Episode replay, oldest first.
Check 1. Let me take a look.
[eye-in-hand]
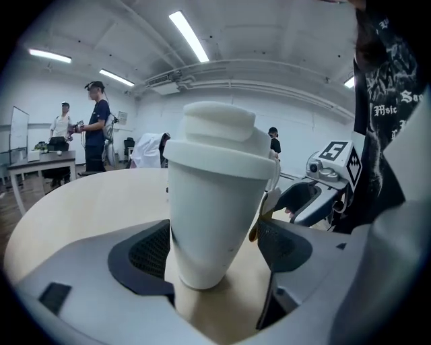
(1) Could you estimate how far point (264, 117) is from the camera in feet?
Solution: 8.5 feet.
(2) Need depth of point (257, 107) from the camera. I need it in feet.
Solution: 8.6 feet.
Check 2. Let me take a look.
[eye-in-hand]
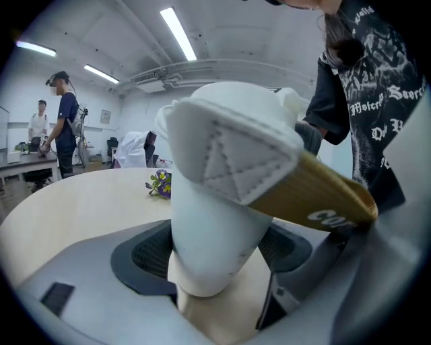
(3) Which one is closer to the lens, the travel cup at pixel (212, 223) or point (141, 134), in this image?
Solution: The travel cup at pixel (212, 223).
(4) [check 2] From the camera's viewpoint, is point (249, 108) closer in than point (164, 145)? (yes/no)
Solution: Yes.
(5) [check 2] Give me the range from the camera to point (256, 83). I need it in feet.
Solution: 7.8 feet.
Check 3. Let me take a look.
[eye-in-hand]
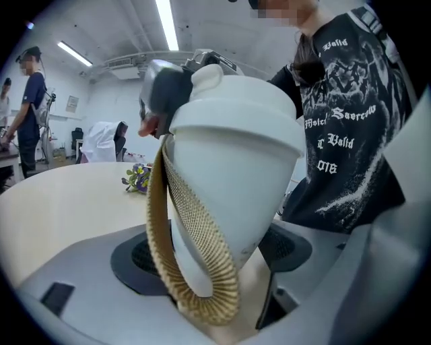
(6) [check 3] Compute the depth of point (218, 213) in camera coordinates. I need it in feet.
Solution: 0.2 feet.
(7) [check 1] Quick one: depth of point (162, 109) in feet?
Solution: 10.9 feet.
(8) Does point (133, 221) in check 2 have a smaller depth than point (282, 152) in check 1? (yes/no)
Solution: Yes.
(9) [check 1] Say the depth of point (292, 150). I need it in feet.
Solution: 8.3 feet.
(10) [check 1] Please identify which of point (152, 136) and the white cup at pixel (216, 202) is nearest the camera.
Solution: The white cup at pixel (216, 202).
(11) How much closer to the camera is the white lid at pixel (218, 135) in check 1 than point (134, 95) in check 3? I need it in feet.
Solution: 7.2 feet.
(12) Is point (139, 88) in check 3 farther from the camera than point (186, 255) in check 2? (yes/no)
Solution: Yes.
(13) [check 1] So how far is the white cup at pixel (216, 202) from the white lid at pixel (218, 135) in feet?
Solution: 0.1 feet.
